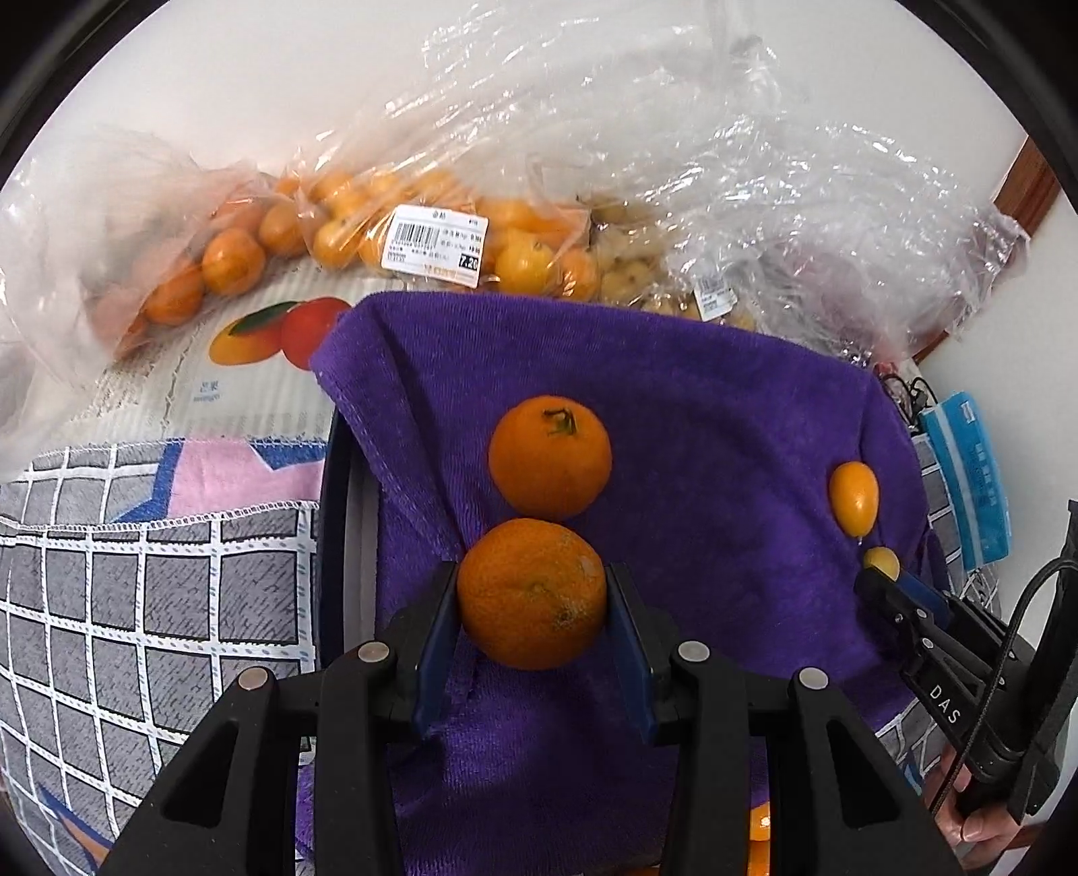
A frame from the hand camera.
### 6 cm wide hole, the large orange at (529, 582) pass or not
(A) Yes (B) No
A

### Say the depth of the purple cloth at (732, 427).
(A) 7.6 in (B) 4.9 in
A

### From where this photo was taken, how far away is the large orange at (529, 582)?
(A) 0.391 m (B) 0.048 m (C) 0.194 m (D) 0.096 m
D

